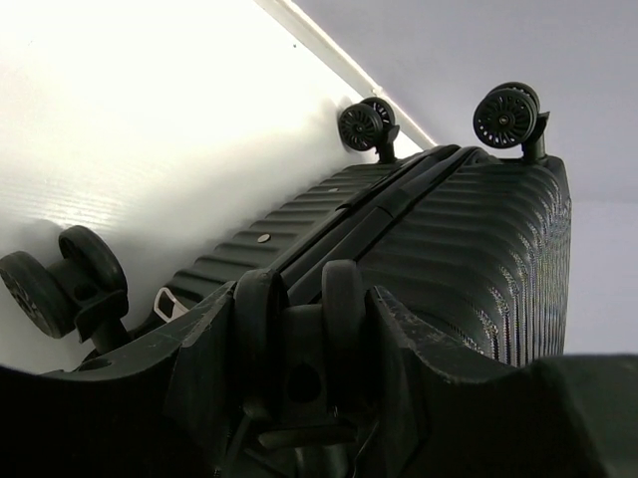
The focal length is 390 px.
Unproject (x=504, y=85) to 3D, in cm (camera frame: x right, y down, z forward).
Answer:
(16.4, -13.7, 34.1)

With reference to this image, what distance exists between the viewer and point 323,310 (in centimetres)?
12.2

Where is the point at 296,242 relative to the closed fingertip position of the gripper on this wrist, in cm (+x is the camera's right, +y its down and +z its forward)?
(-0.8, -1.5, 10.0)

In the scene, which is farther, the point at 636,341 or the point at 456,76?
the point at 636,341

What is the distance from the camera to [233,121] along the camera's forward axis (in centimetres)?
33.5

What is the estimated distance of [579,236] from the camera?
2.714 ft

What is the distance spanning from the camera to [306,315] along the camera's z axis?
0.414 ft

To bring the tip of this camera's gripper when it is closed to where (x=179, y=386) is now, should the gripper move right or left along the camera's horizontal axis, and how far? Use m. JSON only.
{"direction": "left", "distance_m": 0.021}

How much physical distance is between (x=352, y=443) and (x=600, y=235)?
0.89m

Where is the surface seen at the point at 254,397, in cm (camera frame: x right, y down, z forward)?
(-1.9, 4.6, 11.3)

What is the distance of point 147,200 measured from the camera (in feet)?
0.92

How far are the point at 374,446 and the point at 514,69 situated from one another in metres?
0.46

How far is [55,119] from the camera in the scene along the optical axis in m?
0.23

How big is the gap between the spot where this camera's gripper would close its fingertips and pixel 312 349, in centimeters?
3.4

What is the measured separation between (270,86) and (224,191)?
0.373ft

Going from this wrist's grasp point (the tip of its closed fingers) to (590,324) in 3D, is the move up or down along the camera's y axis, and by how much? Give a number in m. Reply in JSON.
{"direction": "down", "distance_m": 0.157}

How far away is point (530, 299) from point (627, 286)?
0.71m

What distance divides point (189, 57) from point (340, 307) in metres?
0.26

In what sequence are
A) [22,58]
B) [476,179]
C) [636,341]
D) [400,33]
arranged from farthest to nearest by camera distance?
[636,341], [400,33], [476,179], [22,58]

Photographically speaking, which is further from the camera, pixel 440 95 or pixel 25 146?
pixel 440 95

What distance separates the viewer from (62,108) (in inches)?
9.25

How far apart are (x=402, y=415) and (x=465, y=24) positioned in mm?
420

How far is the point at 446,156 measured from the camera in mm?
357

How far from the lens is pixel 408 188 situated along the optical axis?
0.29 m

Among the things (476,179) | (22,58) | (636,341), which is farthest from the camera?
(636,341)

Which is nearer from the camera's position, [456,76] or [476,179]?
[476,179]

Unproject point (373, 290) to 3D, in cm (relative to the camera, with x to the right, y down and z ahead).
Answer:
(1.8, 1.7, 13.1)
